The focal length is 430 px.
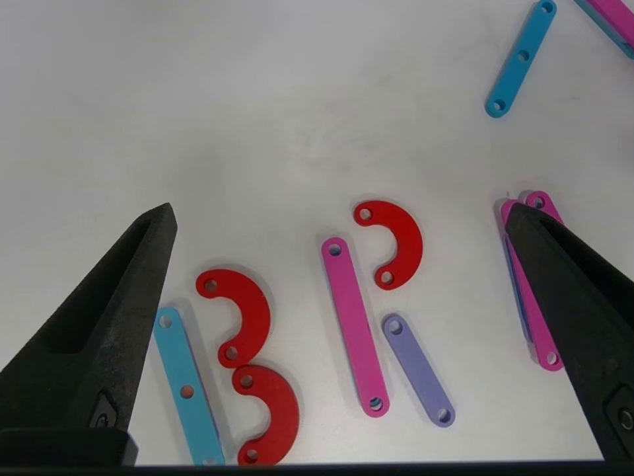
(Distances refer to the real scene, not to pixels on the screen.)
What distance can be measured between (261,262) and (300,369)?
83 millimetres

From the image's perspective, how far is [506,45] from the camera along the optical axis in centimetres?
36.1

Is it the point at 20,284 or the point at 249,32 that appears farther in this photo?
the point at 249,32

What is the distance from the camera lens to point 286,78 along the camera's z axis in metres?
0.34

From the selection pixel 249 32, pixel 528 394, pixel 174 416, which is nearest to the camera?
pixel 174 416

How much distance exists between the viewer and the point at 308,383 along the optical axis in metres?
0.31

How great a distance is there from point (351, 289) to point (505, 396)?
0.14 meters

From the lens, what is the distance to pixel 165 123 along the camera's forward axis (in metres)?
0.33

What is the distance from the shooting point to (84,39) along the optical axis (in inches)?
13.19

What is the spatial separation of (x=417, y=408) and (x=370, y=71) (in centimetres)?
26.5

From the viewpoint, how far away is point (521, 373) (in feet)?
1.06

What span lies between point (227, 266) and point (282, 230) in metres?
0.05

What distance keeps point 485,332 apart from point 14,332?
344 mm

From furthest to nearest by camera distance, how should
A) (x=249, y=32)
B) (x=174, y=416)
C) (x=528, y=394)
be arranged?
(x=249, y=32), (x=528, y=394), (x=174, y=416)

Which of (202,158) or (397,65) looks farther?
(397,65)

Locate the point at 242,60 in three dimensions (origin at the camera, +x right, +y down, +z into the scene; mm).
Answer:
(-61, -143, 341)

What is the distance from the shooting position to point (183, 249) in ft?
1.03

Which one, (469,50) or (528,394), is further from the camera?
(469,50)

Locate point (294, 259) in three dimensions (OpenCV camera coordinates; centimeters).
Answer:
(-1.7, 1.6, 32.0)

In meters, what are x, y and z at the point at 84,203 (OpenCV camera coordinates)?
(-0.174, -0.026, 0.316)

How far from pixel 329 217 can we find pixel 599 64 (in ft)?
0.89

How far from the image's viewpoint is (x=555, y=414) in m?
0.32

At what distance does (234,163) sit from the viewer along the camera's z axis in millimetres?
328
